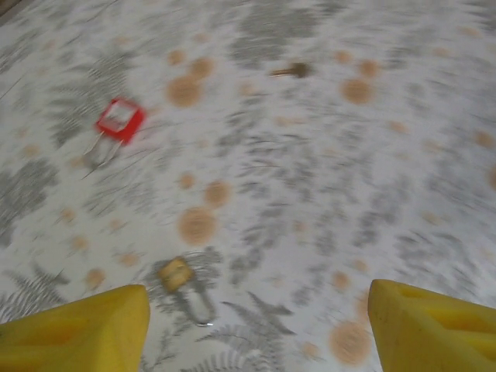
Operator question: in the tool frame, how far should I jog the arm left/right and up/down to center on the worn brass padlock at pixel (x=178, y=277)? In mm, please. left by 75 millimeters; down by 142 millimeters
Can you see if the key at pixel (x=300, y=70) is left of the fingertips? no
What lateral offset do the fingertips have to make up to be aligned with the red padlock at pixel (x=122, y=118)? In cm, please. left by 15.0 centimeters
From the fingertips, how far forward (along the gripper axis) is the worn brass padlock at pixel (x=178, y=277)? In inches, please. approximately 6.4 inches
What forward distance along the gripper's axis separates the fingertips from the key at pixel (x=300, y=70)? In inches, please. approximately 13.9 inches
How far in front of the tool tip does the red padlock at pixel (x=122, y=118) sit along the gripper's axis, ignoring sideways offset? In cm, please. approximately 27.7 centimeters
